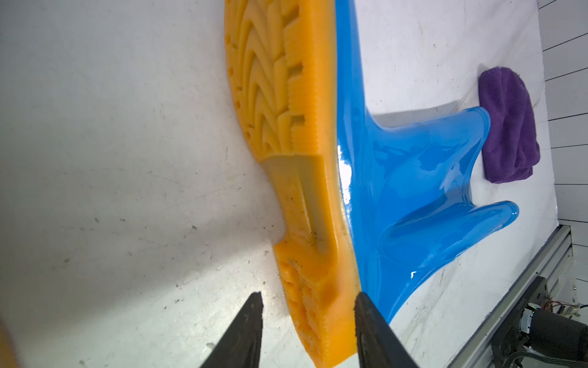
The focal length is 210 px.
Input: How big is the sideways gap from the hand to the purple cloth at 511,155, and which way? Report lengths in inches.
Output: right 11.9
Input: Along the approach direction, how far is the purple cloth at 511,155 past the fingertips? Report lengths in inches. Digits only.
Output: 8.5
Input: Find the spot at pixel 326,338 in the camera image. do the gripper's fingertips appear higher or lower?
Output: higher
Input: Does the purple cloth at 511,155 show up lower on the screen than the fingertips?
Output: no
